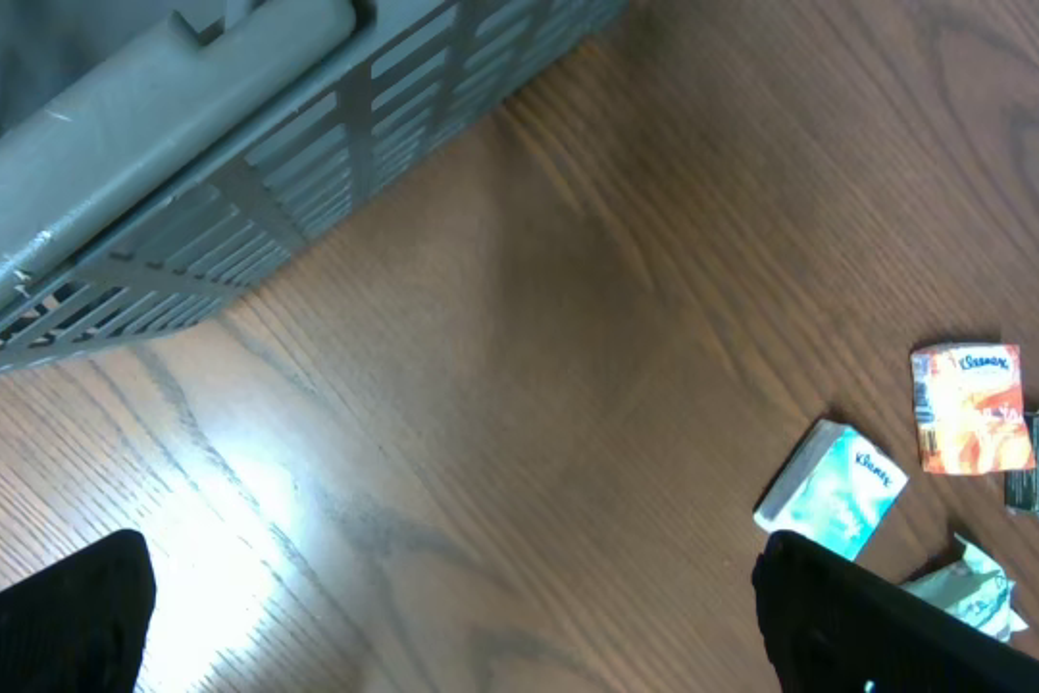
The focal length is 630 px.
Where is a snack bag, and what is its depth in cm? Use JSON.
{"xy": [968, 374], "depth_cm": 35.3}
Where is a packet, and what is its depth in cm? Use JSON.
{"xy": [968, 588], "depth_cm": 35.6}
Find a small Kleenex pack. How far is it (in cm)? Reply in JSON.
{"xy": [836, 489], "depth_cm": 34.7}
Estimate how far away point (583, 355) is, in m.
0.37
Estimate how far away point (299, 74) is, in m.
0.08
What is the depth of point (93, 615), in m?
0.08
